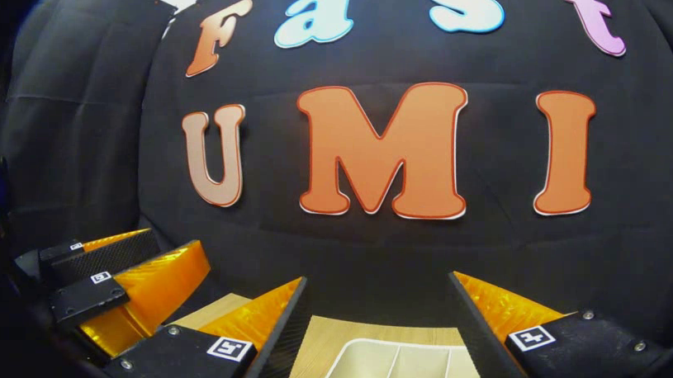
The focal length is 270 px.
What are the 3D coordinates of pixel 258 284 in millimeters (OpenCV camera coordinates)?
(-254, 344, 773)

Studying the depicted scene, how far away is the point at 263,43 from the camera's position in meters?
0.614

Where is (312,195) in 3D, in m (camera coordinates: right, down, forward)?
(-0.056, 0.017, 0.615)

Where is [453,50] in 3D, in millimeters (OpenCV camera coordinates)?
(239, -327, 446)

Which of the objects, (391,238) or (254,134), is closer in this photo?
(391,238)

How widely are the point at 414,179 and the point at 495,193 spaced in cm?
17.5

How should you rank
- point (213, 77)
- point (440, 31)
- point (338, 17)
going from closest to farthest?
1. point (440, 31)
2. point (338, 17)
3. point (213, 77)

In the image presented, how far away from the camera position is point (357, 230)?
1.969ft

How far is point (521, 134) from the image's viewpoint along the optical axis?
1.405 feet

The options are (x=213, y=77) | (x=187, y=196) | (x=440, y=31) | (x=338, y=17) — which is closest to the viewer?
(x=440, y=31)

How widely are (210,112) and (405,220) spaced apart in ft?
2.127

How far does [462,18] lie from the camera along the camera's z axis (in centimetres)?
42.2

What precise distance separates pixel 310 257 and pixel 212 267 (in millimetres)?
436

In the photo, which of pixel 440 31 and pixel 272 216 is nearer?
pixel 440 31

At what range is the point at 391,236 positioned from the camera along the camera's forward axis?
0.575 meters

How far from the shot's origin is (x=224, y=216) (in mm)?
754

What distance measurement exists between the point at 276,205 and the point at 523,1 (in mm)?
860

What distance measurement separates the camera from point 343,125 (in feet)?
1.820

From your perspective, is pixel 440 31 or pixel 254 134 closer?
pixel 440 31

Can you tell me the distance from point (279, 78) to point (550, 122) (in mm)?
641

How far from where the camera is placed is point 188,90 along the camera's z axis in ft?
2.441

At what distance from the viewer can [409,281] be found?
587 millimetres

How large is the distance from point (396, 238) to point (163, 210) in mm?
886
